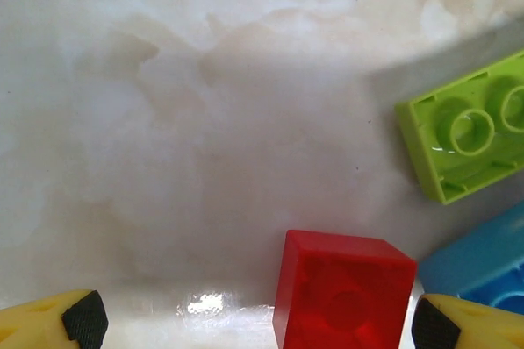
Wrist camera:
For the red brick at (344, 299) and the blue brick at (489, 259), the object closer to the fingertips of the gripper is the red brick.
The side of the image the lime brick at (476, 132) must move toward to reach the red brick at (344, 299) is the left.
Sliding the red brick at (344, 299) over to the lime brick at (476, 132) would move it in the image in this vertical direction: up.
